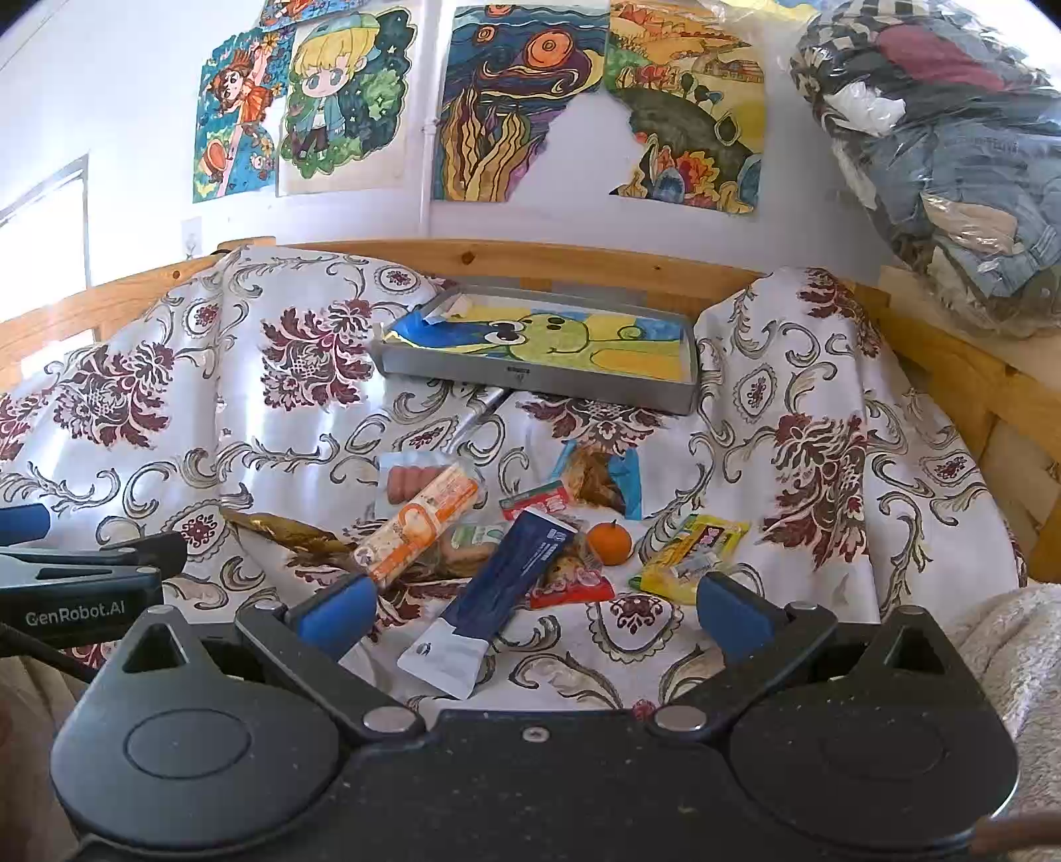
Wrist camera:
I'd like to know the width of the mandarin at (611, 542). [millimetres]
That'd be about 38 millimetres.
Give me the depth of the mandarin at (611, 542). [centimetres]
About 37.9 centimetres from the camera.
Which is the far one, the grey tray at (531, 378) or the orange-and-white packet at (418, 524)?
The more distant is the grey tray.
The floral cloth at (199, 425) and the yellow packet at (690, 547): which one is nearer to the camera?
I'd say the yellow packet.
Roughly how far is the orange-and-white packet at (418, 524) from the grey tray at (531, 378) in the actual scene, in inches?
Best guess: 8.7 inches.
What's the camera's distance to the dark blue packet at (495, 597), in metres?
Estimated at 0.311 metres.
